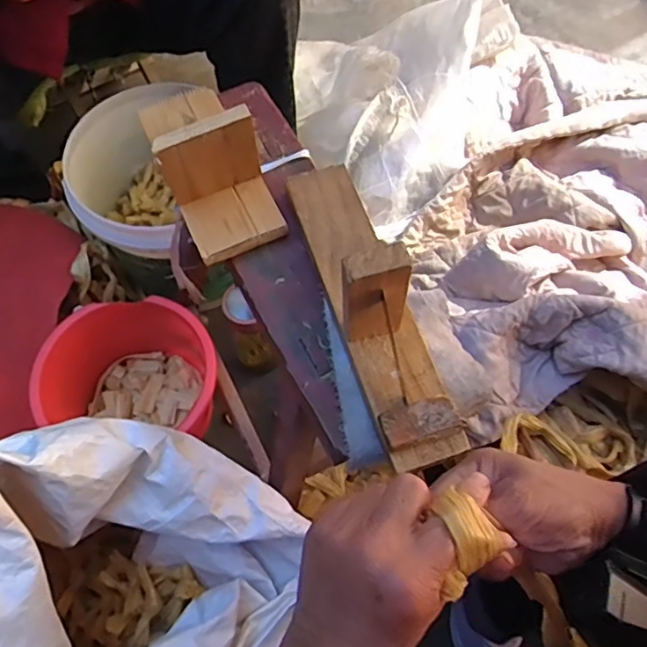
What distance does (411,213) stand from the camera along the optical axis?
3.032 feet

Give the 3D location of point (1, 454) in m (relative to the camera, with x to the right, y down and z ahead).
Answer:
(-0.247, 0.100, 0.430)

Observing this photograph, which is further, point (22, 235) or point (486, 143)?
point (486, 143)

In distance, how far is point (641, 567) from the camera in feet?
1.06

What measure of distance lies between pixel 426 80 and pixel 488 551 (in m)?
0.84

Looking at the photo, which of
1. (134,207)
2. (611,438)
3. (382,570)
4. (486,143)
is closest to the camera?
(382,570)

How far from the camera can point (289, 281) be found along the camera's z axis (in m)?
0.49

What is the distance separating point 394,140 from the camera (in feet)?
2.97

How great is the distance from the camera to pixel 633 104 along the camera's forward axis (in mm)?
974

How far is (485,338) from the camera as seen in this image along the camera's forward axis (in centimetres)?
67.0

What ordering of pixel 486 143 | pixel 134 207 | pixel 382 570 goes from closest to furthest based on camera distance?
pixel 382 570, pixel 134 207, pixel 486 143

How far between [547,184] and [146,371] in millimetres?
696

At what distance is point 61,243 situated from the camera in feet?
2.60

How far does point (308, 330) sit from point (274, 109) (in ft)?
0.83

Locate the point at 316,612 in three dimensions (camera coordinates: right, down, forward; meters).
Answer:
(-0.004, 0.154, 0.299)

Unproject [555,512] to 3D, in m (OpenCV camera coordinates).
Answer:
(0.133, 0.109, 0.321)

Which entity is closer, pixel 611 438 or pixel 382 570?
pixel 382 570

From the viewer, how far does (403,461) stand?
1.326 feet

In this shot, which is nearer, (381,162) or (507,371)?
(507,371)

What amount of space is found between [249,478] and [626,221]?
2.405ft

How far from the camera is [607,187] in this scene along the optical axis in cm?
93.1

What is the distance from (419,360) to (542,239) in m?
0.48

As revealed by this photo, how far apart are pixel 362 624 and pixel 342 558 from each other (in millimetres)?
33
